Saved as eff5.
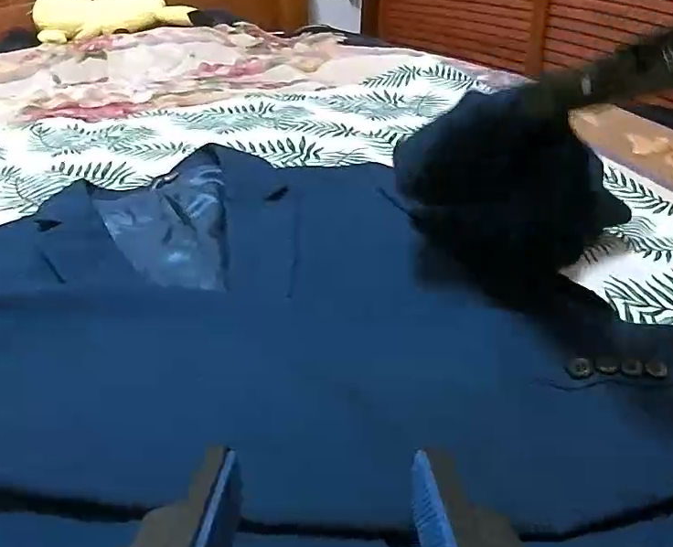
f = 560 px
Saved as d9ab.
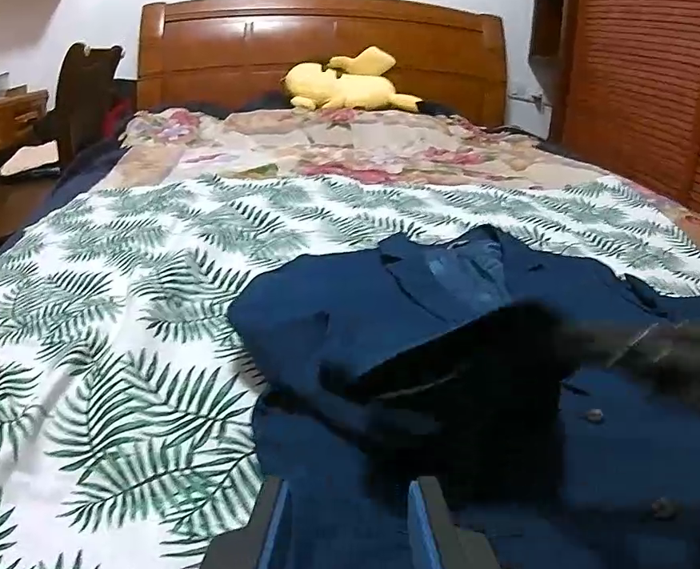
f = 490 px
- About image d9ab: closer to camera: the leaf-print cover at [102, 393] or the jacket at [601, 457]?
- The jacket.
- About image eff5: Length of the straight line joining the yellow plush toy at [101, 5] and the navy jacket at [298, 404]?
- Around 150.0 centimetres, point to point.
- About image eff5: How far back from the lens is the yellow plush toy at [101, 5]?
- Around 133.8 centimetres.
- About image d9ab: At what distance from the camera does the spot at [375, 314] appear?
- 43.9 centimetres.
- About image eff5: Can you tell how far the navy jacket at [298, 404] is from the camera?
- Roughly 24.6 centimetres from the viewpoint.
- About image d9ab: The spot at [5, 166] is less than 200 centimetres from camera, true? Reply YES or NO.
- YES
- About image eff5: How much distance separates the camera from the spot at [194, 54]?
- About 127.3 centimetres.
